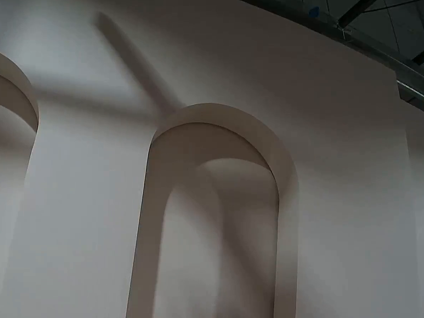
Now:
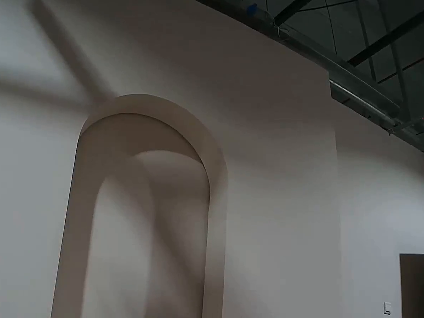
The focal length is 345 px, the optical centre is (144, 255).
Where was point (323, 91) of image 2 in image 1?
[391, 92]
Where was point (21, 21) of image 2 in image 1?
[90, 38]
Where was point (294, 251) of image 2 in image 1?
[368, 259]
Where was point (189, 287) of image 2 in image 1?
[259, 296]
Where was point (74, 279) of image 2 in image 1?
[145, 287]
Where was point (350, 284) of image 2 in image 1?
out of view
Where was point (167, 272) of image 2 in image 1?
[236, 281]
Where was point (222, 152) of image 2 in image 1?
[292, 157]
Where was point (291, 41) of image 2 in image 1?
[355, 42]
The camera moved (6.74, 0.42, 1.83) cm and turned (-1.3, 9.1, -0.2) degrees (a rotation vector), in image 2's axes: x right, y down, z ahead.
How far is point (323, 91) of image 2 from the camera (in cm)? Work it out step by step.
In image 1: (391, 92)
Lens distortion: too large to triangulate
Depth by eye: about 227.0 cm
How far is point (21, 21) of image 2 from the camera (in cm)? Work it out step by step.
In image 1: (90, 38)
Lens distortion: too large to triangulate
Depth by eye: about 147.4 cm
